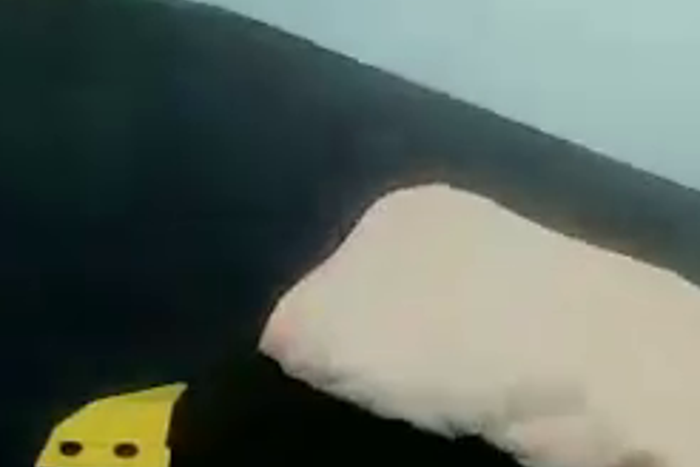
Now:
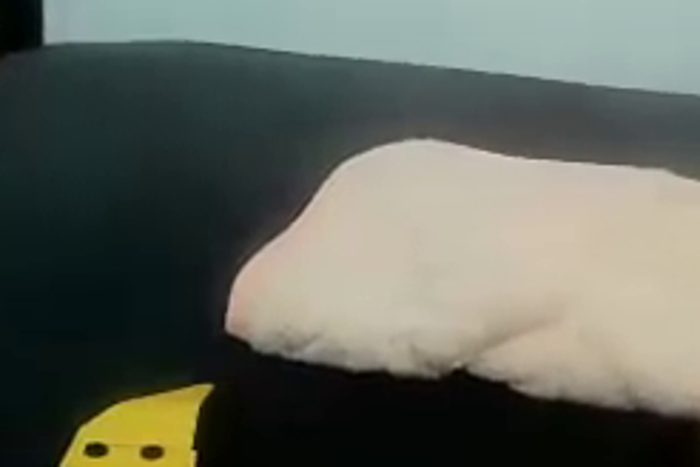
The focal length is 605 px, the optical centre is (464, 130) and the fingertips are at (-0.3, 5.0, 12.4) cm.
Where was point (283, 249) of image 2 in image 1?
[327, 269]
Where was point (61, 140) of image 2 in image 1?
[120, 95]
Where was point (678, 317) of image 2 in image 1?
[683, 422]
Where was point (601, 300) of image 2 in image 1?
[618, 396]
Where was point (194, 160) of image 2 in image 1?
[250, 154]
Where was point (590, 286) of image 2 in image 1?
[608, 379]
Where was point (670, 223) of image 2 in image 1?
[684, 331]
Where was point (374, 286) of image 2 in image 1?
[405, 333]
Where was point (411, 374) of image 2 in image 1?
[431, 431]
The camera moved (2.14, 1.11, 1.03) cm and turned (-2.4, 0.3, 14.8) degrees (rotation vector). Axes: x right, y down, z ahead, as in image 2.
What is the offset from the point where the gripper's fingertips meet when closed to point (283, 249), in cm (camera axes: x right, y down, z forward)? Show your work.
Same point in image 1: (327, 269)
Lens distortion: small
Without the rotation = (327, 269) rotated by (2.4, -0.3, -14.8) degrees = (362, 273)
Shift in x = 362 - 283 = 79 px
Pixels from centre = 362 - 464 = -102 px
Depth = (focal length × move right - pixels from centre × move ahead) / shift = (605 × 2.14 - (-102) × 1.03) / 79 = (1294.7 - (-105.06)) / 79 = 1399.76 / 79 = 17.7 cm
Right of the camera ≈ -5.6 cm
Down from the camera ≈ 3.6 cm
Offset = (right, down, depth) - fingertips = (-5.6, 3.6, 17.7) - (-0.3, 5.0, 12.4) = (-5.3, -1.4, 5.3) cm
Would the fingertips close on that exact spot? no
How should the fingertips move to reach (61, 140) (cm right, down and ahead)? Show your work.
Same point in image 1: (120, 95)
Lens distortion: too large to triangulate
Depth ≈ 20.7 cm
Right of the camera ≈ -16.5 cm
Down from the camera ≈ 0.4 cm
Offset = (right, down, depth) - fingertips = (-16.5, 0.4, 20.7) - (-0.3, 5.0, 12.4) = (-16.2, -4.6, 8.3) cm
Would the fingertips close on that exact spot? no
